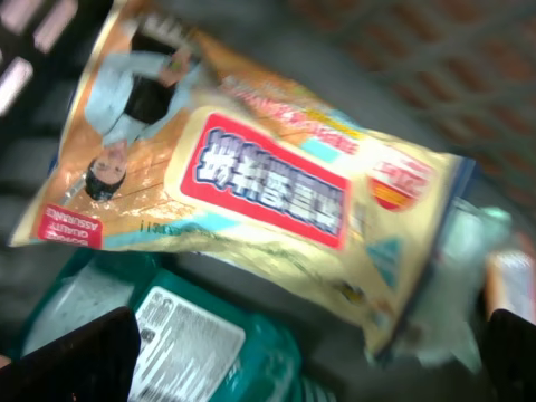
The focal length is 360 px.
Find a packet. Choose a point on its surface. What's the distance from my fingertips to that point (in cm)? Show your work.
Where the fingertips would meet: at (305, 329), depth ≈ 9.5 cm
Packet: at (214, 165), depth ≈ 17.5 cm
Forward = object depth - fingertip depth = 17.5 - 9.5 = 8.0 cm
Right of the fingertips ≈ -4.4 cm
Down from the fingertips ≈ -5.1 cm
Total distance = √(forward² + right² + down²) = √(8.0² + (-4.4)² + (-5.1)²) = 10.5 cm
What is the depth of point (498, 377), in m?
0.089
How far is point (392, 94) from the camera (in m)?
0.215
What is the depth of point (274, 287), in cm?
23.2
